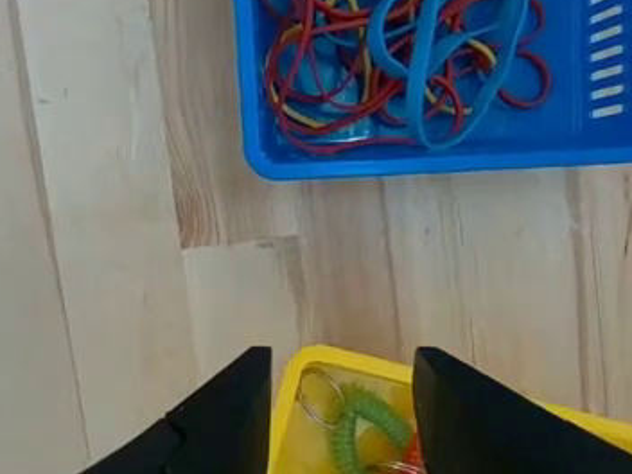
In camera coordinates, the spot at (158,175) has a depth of 0.209 meters.
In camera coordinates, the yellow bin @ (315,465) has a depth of 0.221 meters.
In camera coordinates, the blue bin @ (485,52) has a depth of 0.219 meters.
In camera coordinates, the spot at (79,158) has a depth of 0.203 meters.
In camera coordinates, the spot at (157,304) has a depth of 0.210 meters.
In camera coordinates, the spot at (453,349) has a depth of 0.234 meters.
